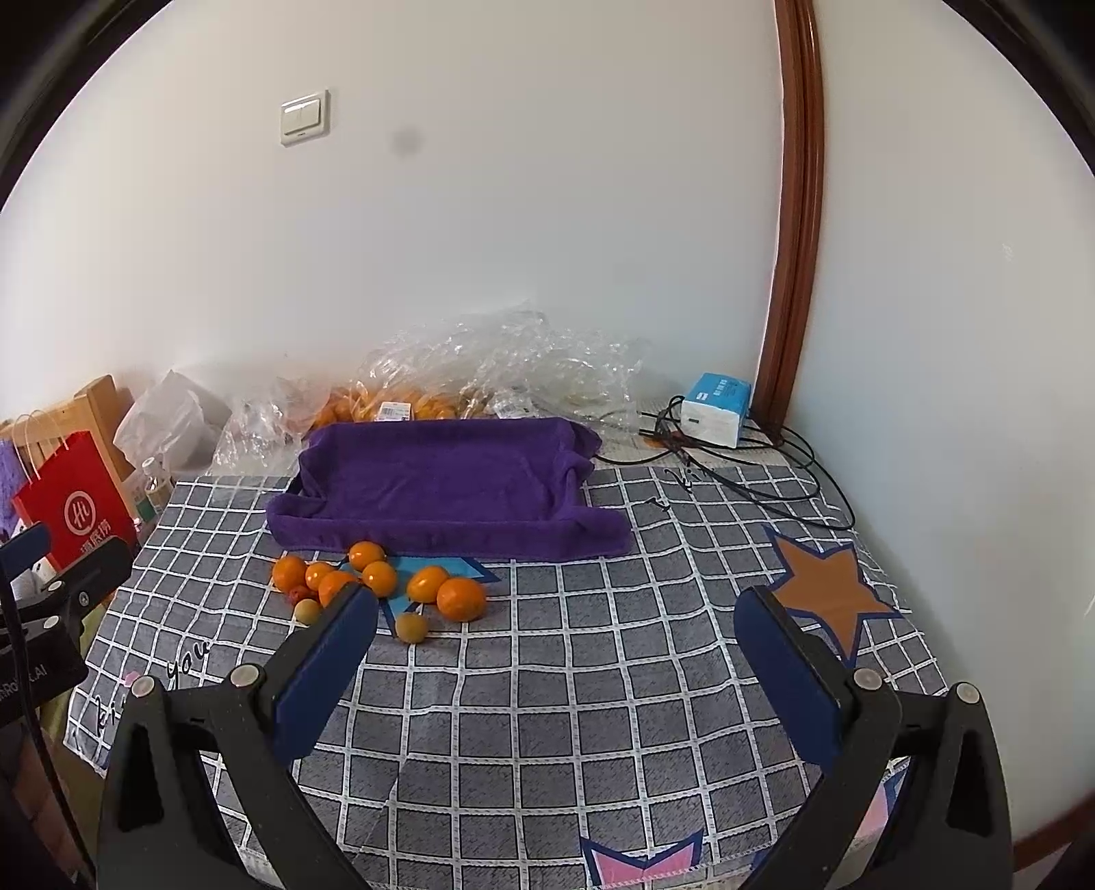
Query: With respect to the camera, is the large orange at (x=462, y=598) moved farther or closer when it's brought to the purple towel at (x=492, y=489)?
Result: farther
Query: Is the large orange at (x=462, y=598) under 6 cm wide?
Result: yes
